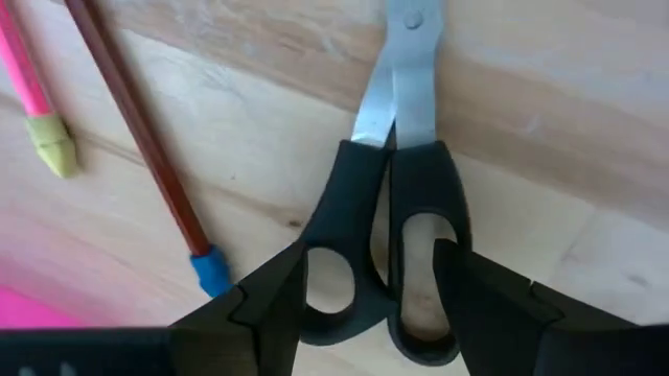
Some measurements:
Of the pink pencil at (x=30, y=94) and the black-handled scissors at (x=392, y=209), the one sitting further away is the pink pencil.
The depth of the point at (x=192, y=195) is 13.2 centimeters.
From the black-handled scissors at (x=392, y=209) to the pink pencil at (x=30, y=94) it is 14.3 centimeters.
The point at (x=93, y=312) lies at roughly 16.2 centimeters from the camera.
The point at (x=9, y=160) lies at a distance from the point at (x=653, y=345) of about 21.2 centimeters.
Along the camera's viewing axis, the point at (x=399, y=334) is 12.2 centimeters out.
